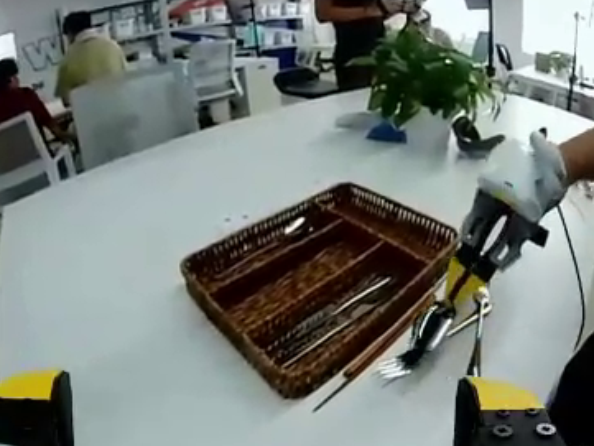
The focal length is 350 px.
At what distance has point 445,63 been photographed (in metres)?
0.717

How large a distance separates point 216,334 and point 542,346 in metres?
0.432

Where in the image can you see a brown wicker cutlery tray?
(199, 270)

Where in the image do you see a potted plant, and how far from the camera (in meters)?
(430,81), 0.752 meters

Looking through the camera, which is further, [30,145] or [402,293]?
[30,145]

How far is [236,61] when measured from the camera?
309.6 cm

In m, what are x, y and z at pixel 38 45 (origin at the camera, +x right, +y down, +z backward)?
(-3.720, -2.595, -3.511)

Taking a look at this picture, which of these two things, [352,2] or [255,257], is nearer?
[255,257]

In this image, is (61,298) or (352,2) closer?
(61,298)

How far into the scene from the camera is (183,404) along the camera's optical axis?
1.071 ft

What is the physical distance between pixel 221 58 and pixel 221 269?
9.035 feet

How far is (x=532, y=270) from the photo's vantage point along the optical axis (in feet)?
1.557

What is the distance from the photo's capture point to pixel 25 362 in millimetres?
342

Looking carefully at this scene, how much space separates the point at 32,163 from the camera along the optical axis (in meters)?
1.522

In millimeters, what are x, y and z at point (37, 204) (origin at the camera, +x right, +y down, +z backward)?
(-706, -44, -753)

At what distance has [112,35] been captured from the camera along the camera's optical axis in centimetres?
397.5

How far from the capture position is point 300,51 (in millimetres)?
5087

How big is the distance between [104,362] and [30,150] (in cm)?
175.1

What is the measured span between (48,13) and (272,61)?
369.1 centimetres
